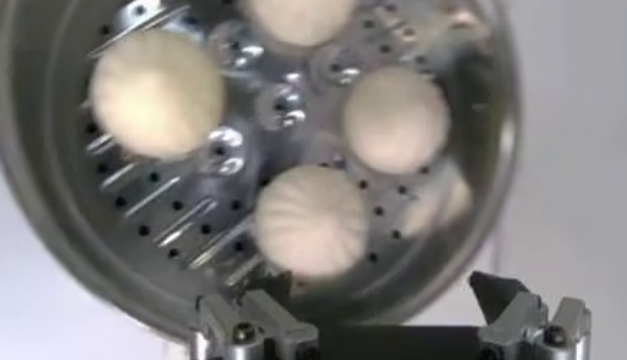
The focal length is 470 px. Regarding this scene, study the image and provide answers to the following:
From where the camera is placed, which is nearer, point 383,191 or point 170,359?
point 383,191

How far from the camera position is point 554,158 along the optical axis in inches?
21.15

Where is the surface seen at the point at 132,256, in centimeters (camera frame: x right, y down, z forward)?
(-10.9, 4.6, 29.8)

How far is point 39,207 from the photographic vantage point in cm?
23.2

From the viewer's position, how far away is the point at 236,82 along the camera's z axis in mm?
326

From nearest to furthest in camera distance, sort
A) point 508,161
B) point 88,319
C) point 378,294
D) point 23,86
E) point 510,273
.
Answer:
1. point 23,86
2. point 508,161
3. point 378,294
4. point 88,319
5. point 510,273

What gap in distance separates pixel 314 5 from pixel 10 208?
31.5cm

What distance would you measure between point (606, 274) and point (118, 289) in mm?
550

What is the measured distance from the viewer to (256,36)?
1.086 ft

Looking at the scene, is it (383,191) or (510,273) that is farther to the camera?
(510,273)

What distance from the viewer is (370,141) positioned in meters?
0.32

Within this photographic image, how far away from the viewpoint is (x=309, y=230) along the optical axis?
29.9 cm

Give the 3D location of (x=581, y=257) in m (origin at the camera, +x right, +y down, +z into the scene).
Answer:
(0.326, 0.094, 0.540)

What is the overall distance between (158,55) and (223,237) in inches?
4.73

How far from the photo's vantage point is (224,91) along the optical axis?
0.31 m

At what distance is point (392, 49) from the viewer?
359mm

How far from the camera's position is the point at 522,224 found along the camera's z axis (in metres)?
0.53

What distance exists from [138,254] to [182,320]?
61 millimetres

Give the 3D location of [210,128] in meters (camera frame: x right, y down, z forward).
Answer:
(-0.064, -0.032, 0.301)

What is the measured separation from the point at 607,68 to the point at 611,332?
317 millimetres

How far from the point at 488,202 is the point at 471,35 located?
0.387ft

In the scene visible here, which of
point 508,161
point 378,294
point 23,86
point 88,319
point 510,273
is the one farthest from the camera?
point 510,273

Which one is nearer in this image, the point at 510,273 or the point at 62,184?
the point at 62,184
